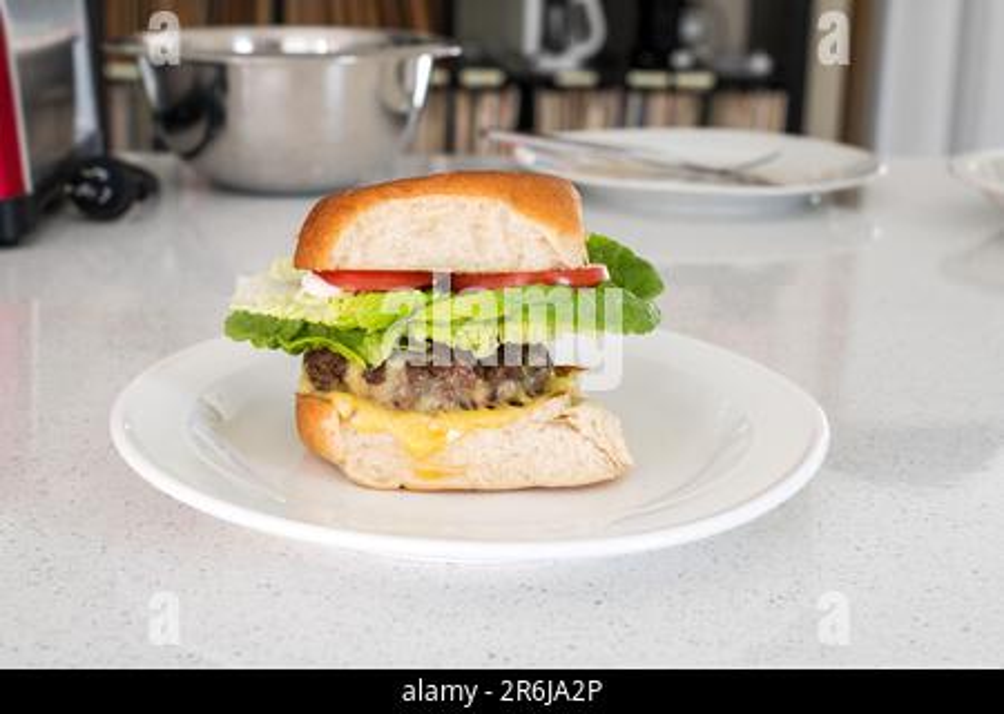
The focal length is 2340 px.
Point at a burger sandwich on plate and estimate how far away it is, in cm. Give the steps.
Pixel: (449, 333)
Edges: (230, 306), (650, 329)
Size in the image = √((650 − 230)² + (329 − 306)²) = 421 px
True size ≈ 14.9 cm
Depth = focal length × true size ÷ size in the image = 2340 × 14.9 ÷ 421 = 82.8 cm
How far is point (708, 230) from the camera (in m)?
1.324
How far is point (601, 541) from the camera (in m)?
0.737
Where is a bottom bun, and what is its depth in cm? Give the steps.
Pixel: (476, 454)
Edges: (306, 445), (628, 454)
Size in the image = √((628 − 306)² + (454 − 445)²) = 322 px
True size ≈ 11.3 cm
Depth = focal length × true size ÷ size in the image = 2340 × 11.3 ÷ 322 = 82.1 cm
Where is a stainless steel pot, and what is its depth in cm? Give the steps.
Pixel: (288, 103)
Edges: (150, 103), (422, 99)
Size in the image = √((422 − 150)² + (103 − 99)²) = 272 px
True size ≈ 15.5 cm
Depth = focal length × true size ÷ size in the image = 2340 × 15.5 ÷ 272 = 133.3 cm
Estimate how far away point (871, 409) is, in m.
0.959
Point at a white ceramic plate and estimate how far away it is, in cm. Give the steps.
Pixel: (293, 494)
Edges: (119, 447), (822, 460)
Size in the image = √((822 − 119)² + (460 − 447)²) = 703 px
True size ≈ 24.8 cm
Depth = focal length × true size ÷ size in the image = 2340 × 24.8 ÷ 703 = 82.5 cm
